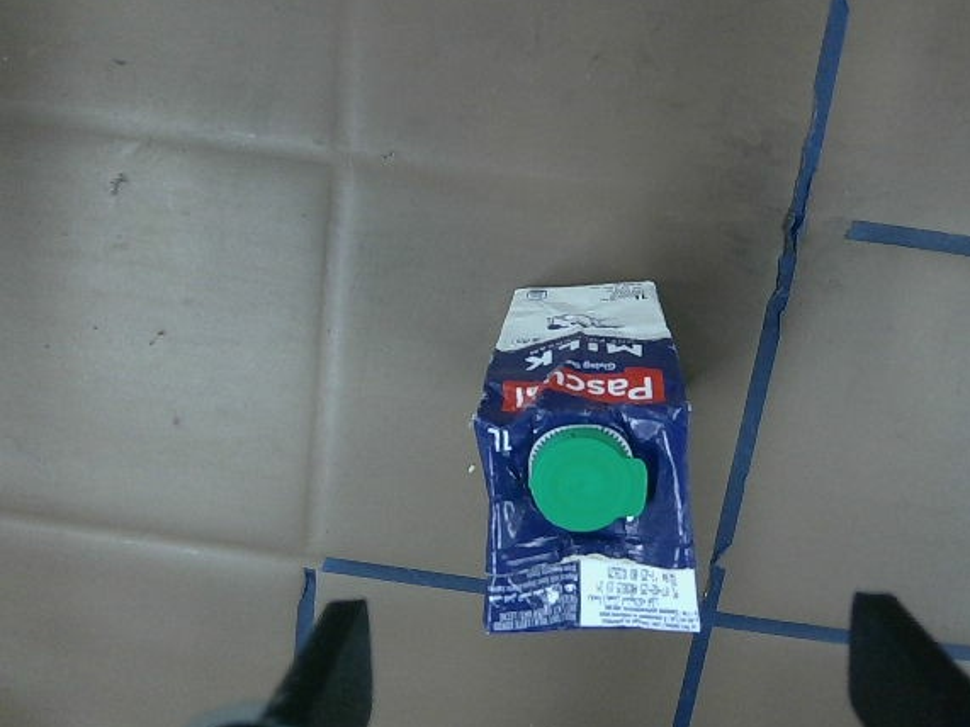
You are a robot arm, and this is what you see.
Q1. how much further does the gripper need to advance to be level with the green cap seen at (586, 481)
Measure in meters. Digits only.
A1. 0.08

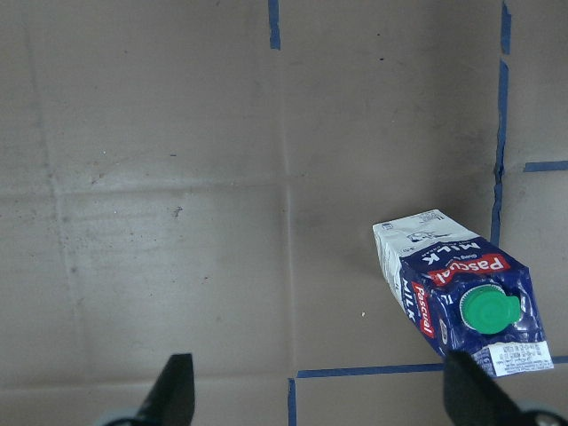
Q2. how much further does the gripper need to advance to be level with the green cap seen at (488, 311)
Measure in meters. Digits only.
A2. 0.12

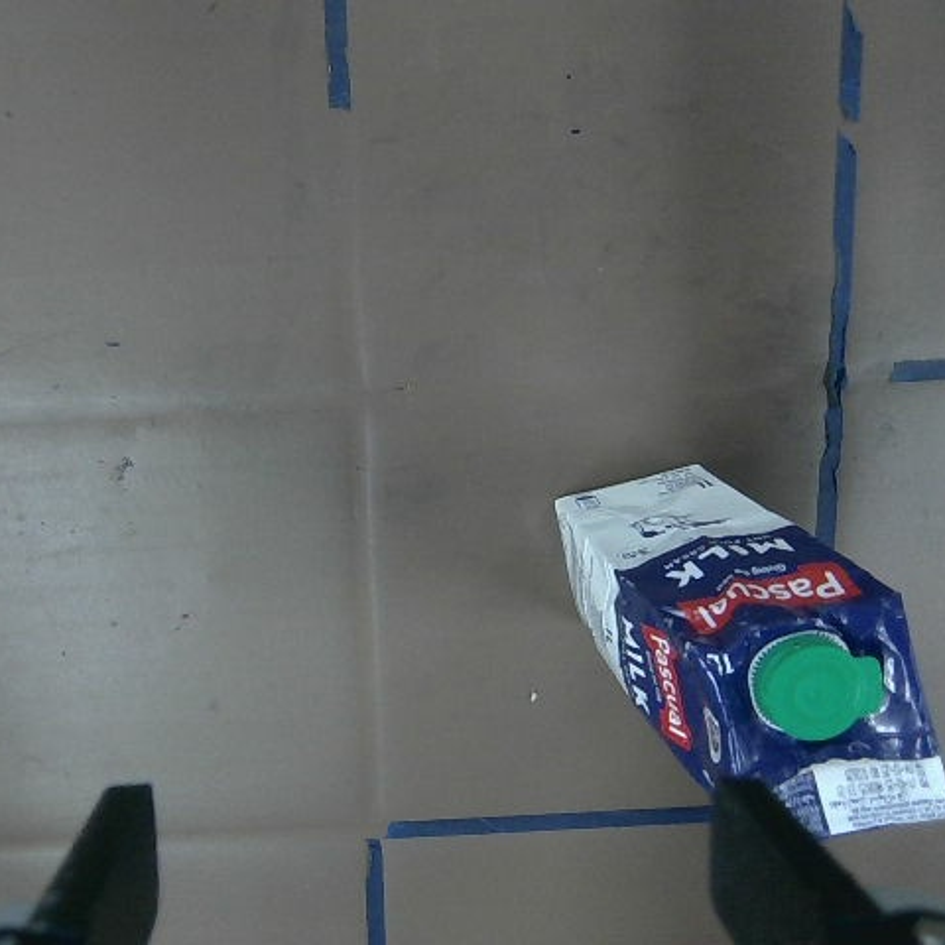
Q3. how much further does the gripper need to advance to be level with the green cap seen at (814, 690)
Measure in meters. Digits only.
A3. 0.12

